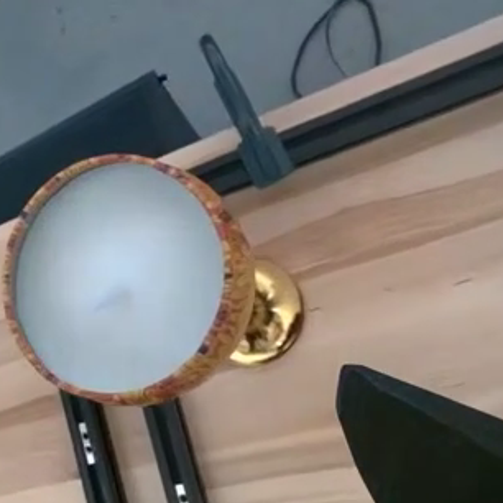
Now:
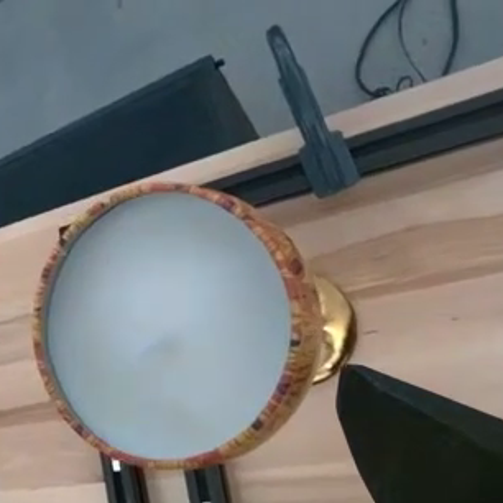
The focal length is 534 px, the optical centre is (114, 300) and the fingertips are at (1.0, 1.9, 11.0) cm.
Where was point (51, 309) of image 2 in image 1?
[18, 275]
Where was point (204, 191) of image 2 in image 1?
[143, 158]
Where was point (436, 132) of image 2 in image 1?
[358, 121]
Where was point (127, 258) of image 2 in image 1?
[84, 225]
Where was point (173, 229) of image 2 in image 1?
[121, 196]
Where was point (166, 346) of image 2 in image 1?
[122, 297]
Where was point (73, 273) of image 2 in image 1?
[36, 242]
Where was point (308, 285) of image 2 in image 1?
[237, 232]
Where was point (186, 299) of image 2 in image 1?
[136, 255]
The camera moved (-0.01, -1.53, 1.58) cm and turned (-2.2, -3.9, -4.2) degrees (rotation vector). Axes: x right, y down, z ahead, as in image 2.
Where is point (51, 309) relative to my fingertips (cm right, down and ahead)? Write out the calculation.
Match in image 1: (18, 275)
Lens distortion: small
With the camera's turn undone = (18, 275) rotated by (2.2, 3.9, 4.2) degrees = (58, 249)
Disparity in y = 249 - 309 = -60 px
Pixels from centre = 249 - 300 = -51 px
Depth = (focal length · move down - pixels from centre · move ahead) / disparity = (534 · (-1.53) - (-51) · 1.58) / (-60) = (-817.02 - (-80.58)) / (-60) = -736.44 / (-60) = 12.3 cm
Right of the camera = (x - centre x) · depth / focal length = (51 - 114) · 12.3 / 534 = -1.5 cm
Down from the camera = (y - centre y) · depth / focal length = (309 - 300) · 12.3 / 534 = 0.2 cm
Offset = (right, down, depth) - fingertips = (-1.5, 0.2, 12.3) - (1.0, 1.9, 11.0) = (-2.5, -1.7, 1.3) cm
Would closing now pinch that exact spot? no
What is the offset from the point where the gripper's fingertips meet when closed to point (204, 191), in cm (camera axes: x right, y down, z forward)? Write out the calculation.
Match in image 1: (143, 158)
Lens distortion: small
With the camera's turn undone = (143, 158) rotated by (2.2, 3.9, 4.2) degrees = (191, 139)
Disparity in y = 139 - 191 = -52 px
Pixels from centre = 139 - 300 = -161 px
Depth = (focal length · move down - pixels from centre · move ahead) / disparity = (534 · (-1.53) - (-161) · 1.58) / (-52) = (-817.02 - (-254.38)) / (-52) = -562.64 / (-52) = 10.8 cm
Right of the camera = (x - centre x) · depth / focal length = (204 - 114) · 10.8 / 534 = 1.8 cm
Down from the camera = (y - centre y) · depth / focal length = (191 - 300) · 10.8 / 534 = -2.2 cm
Offset = (right, down, depth) - fingertips = (1.8, -2.2, 10.8) - (1.0, 1.9, 11.0) = (0.8, -4.1, -0.2) cm
Would closing now pinch that exact spot? no
